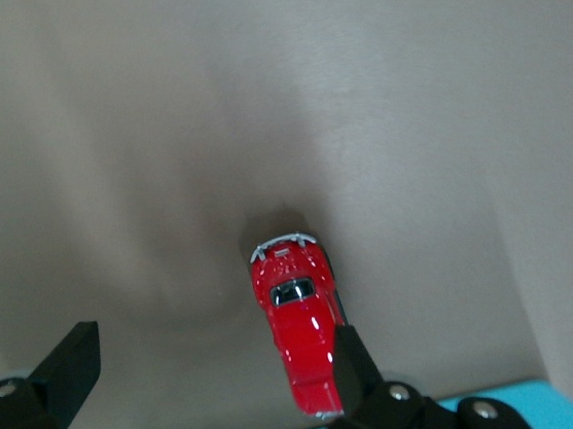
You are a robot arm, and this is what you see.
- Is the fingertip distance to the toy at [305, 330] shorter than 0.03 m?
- No
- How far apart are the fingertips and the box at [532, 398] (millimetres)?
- Around 189 mm to the box at [532, 398].
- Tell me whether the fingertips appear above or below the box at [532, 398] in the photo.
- In the photo, the fingertips are above the box at [532, 398].
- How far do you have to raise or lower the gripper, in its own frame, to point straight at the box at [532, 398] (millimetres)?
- The gripper should go 63 mm down.
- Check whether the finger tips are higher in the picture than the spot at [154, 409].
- Yes.
